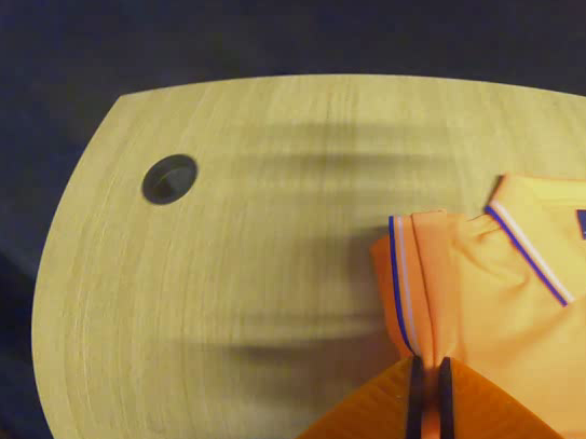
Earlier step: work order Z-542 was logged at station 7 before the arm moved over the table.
Between the spot seen at (564, 230) and point (383, 396), how far is it? I need it in meters. Digits only.
0.220
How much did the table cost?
I can't tell that from the photo.
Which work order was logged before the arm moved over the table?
Work order Z-542.
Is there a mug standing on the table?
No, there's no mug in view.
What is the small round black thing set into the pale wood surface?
It looks like a round black cable hole in the tabletop.
